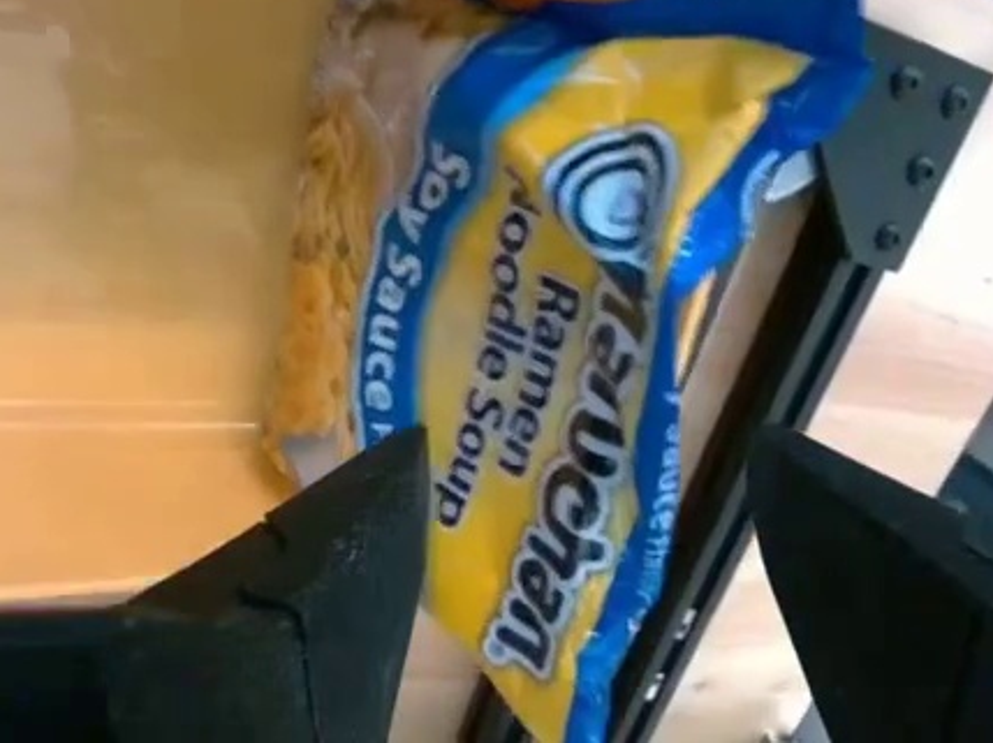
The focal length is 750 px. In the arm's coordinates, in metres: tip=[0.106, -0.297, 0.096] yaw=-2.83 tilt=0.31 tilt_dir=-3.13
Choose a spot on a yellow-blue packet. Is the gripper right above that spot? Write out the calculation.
Yellow-blue packet: at (570, 410)
Spot straight below the gripper: (597, 450)
Error right in the picture ≈ -0.002 m
Error up in the picture ≈ 0.002 m
Picture right, in the arm's axes = (cos(yaw), sin(yaw)) = (cos(-2.83), sin(-2.83)) = (-0.952, -0.307)
Picture up, in the arm's axes = (-sin(yaw), cos(yaw)) = (0.307, -0.952)
Move = error right * picture right + error up * picture up = -0.002 * (-0.952, -0.307) + 0.002 * (0.307, -0.952) = (0.003, -0.001) m
Goal = tip + move = (0.106, -0.297) + (0.003, -0.001) = (0.109, -0.298) m
Length of the move = sqrt(0.003^2 + (-0.001)^2) = 0.003 m
Lined up (within 0.02 m)? 0.003 < 0.02, so yes
